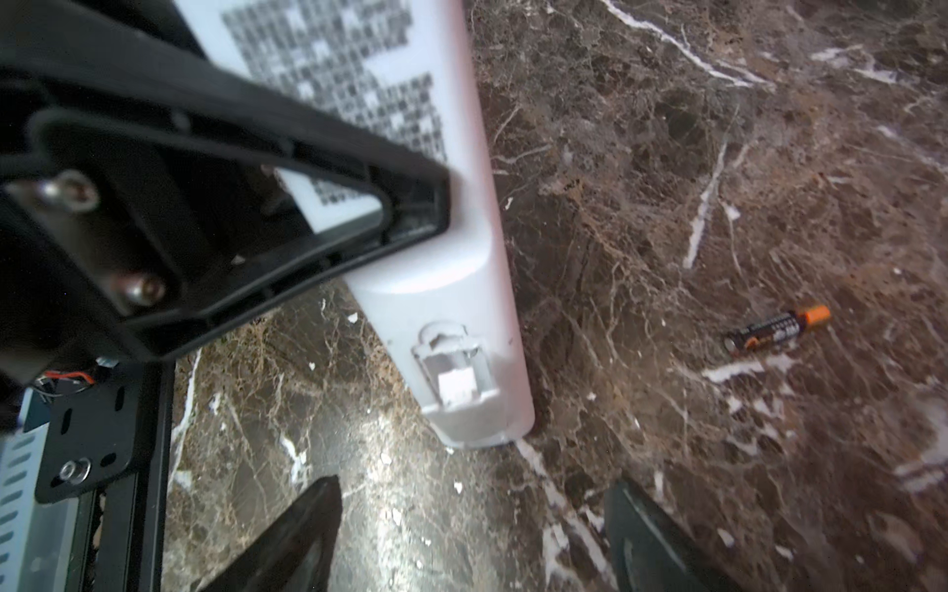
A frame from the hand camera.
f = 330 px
Along the tool's pointing axis, how far past the tip is the battery at (x=776, y=331)?
=> 6.7 cm
how much sideways and how much vertical for the gripper to target the battery at (x=776, y=331)
=> 14.1 cm to the right, 1.1 cm up
In the wrist camera image, what side-to-side and up-down translation aligns the tool tip with the remote control at (x=451, y=286)?
=> 0.4 cm to the left, 5.0 cm up
How far ahead along the tool axis is the remote control at (x=451, y=286) from the TCP?
=> 2.6 cm
